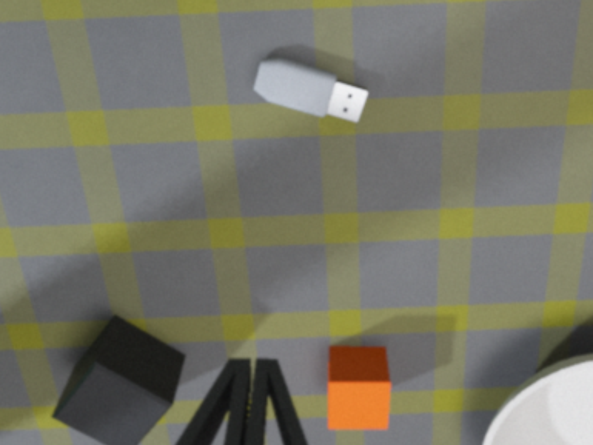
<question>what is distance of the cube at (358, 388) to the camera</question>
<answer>11.9 inches</answer>
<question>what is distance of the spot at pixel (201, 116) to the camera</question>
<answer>10.9 inches</answer>
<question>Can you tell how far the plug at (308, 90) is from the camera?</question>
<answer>10.4 inches</answer>
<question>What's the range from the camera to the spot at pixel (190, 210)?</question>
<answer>11.6 inches</answer>
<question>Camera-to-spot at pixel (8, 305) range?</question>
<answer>12.5 inches</answer>
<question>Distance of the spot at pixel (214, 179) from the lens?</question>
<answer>11.4 inches</answer>
